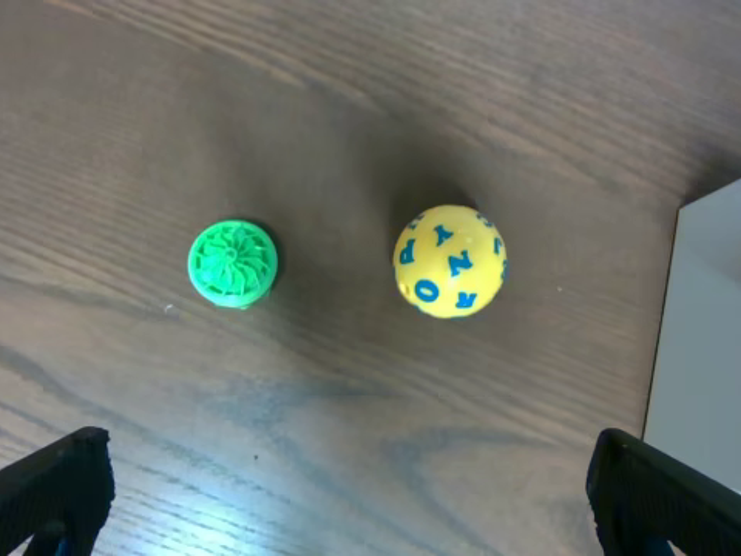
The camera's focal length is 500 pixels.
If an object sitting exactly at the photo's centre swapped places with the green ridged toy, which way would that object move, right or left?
Left.

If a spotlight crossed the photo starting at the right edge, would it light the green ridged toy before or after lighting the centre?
After.

